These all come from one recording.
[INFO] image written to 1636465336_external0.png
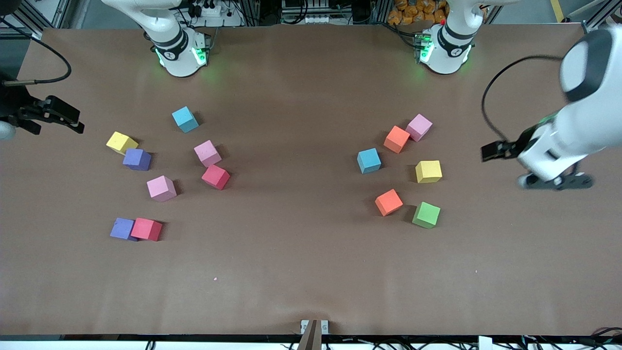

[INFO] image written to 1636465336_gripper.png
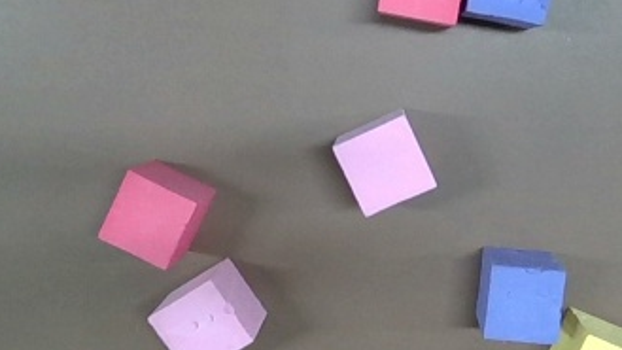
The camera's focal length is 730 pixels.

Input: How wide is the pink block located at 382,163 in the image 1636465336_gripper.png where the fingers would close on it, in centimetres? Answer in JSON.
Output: {"result_cm": 6.1}
